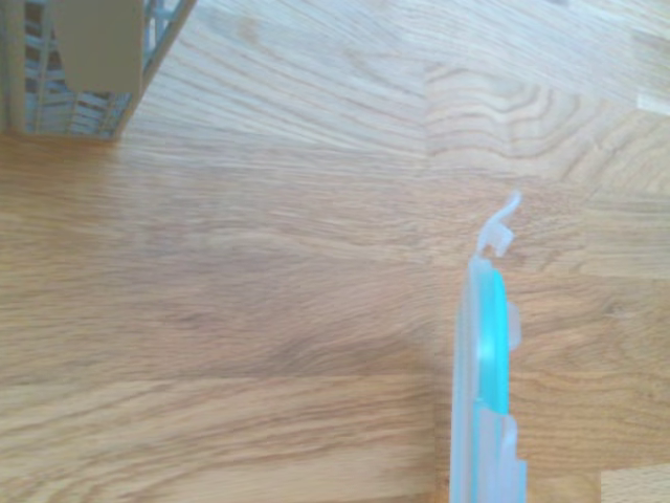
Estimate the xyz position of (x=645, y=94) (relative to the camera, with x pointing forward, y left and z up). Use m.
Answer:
(0.380, -0.181, 0.097)

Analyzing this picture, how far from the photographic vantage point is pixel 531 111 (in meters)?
0.34

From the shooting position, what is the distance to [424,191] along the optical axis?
299 millimetres

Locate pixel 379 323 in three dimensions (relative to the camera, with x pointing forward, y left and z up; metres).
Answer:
(0.278, -0.016, -0.030)

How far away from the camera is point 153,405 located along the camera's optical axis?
23.2 centimetres

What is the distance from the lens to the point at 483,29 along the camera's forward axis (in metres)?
0.33

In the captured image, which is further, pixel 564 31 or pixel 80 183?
pixel 564 31

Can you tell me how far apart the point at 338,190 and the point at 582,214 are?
0.15 meters

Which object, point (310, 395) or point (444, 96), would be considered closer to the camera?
point (310, 395)

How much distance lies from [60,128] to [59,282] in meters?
0.05

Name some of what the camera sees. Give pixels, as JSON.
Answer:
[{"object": "lid", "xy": [485, 376]}]

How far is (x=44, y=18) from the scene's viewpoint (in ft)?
0.50

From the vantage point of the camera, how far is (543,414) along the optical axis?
0.31 metres

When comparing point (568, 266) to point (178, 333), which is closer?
point (178, 333)

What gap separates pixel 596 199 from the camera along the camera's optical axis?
349mm

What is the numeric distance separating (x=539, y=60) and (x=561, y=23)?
3.1 cm

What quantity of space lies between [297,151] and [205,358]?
9.6cm

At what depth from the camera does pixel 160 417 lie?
0.762 feet
